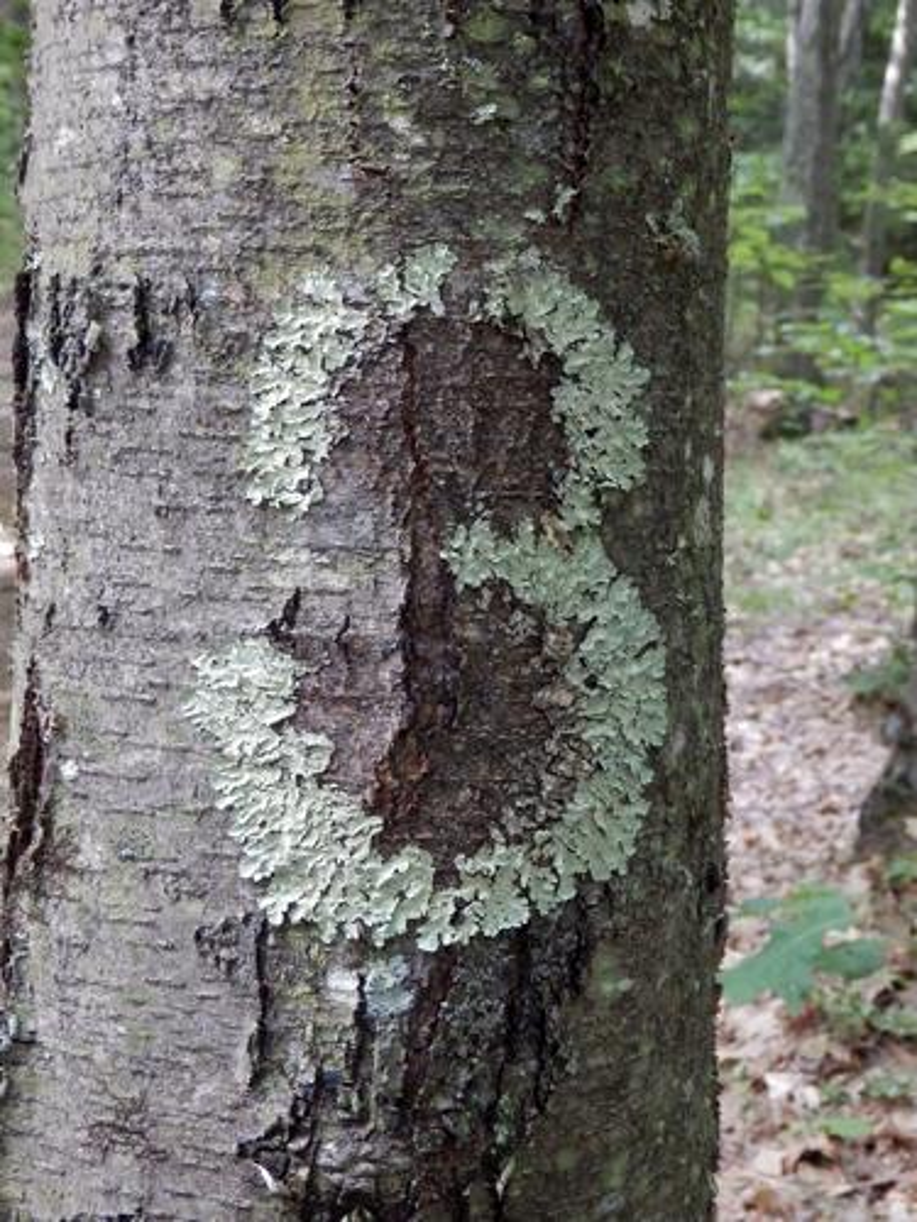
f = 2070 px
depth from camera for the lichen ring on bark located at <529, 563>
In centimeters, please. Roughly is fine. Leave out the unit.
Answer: 64
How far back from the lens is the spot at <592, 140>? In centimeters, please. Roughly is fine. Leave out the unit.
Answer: 64
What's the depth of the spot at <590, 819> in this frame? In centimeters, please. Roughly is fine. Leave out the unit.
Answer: 65
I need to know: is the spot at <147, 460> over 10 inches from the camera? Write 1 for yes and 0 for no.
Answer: 1
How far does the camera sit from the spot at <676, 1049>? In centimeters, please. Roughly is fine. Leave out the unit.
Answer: 69
